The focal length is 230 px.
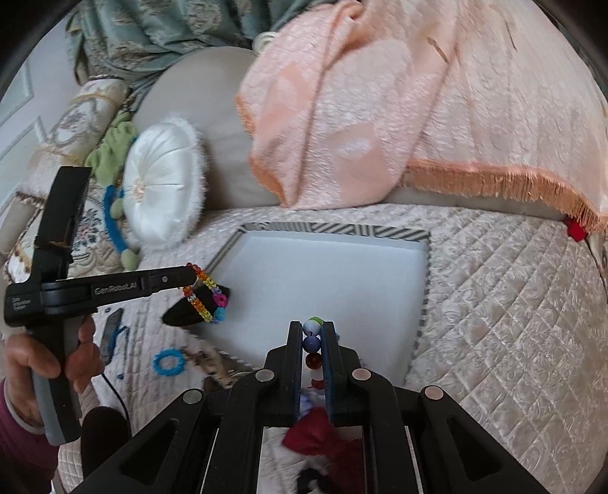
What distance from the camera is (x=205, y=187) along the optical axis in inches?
19.57

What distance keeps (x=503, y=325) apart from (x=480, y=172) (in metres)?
0.227

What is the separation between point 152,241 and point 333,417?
66.2 centimetres

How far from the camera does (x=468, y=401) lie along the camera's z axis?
0.515 feet

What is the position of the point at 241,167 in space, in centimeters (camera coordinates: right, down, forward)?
(-16.2, -25.4, 53.0)

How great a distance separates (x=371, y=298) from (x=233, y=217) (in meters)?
0.430

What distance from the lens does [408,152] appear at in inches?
11.72

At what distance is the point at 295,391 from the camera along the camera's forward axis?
0.071 m

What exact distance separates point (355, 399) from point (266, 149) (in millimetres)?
444

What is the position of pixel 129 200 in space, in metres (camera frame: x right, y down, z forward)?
(-0.539, -0.212, 0.545)

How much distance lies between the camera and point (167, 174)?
45.9 centimetres

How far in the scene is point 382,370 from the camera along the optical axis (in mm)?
210

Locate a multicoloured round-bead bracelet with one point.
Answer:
(312, 342)

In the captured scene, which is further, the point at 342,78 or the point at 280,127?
the point at 280,127

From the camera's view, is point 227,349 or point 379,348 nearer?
point 379,348

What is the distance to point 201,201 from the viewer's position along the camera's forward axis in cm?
49.5

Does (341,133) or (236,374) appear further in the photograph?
(341,133)

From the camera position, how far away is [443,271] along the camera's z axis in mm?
268
